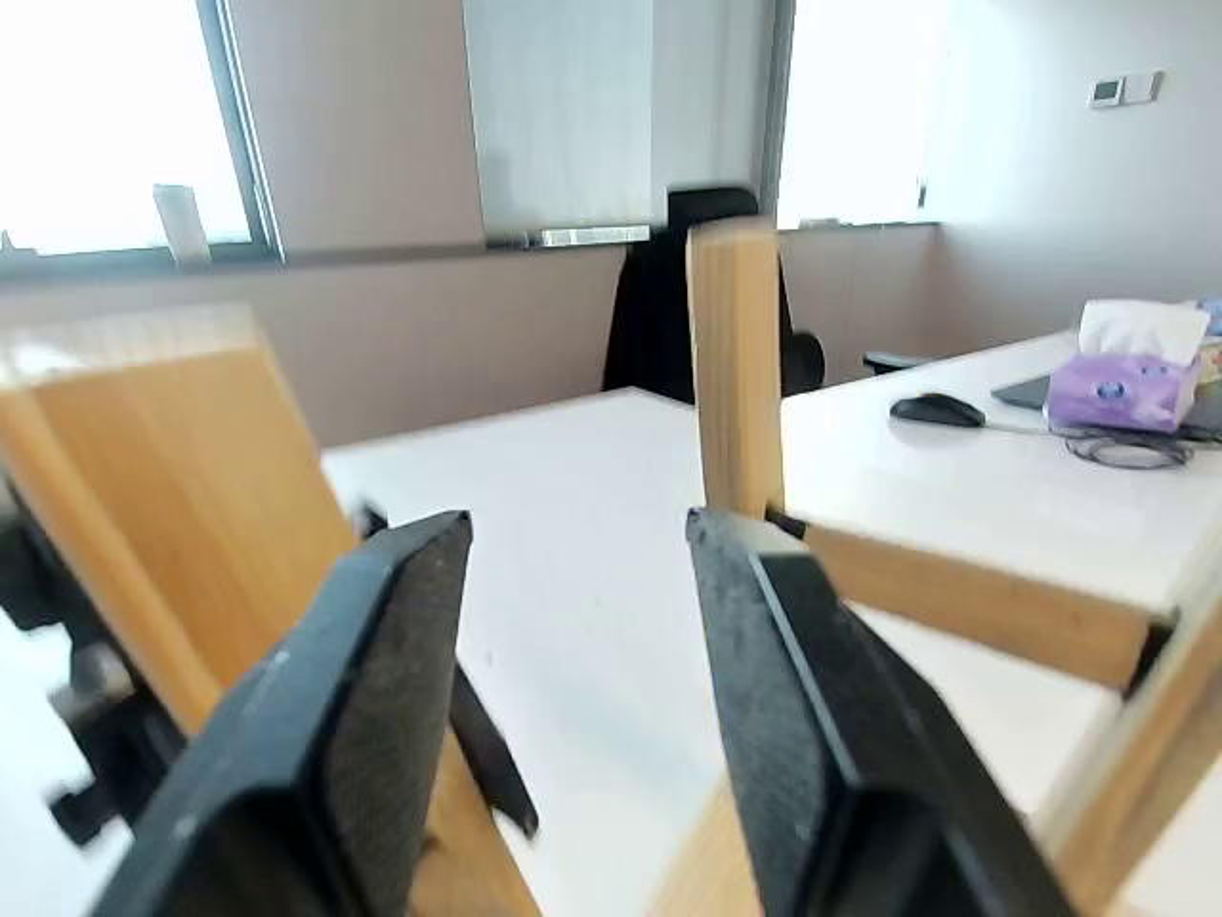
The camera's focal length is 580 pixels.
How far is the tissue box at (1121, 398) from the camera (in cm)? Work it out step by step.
True size: about 7.6 cm
Edges: (1120, 427), (1125, 355)
Apparent size = sqrt((1125 - 1120)^2 + (427 - 355)^2) = 72 px
Distance from the camera = focal length * true size / apparent size = 580 * 7.6 / 72 = 61.2 cm
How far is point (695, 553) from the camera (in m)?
0.095
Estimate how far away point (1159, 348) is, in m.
0.596
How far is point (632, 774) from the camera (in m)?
0.266
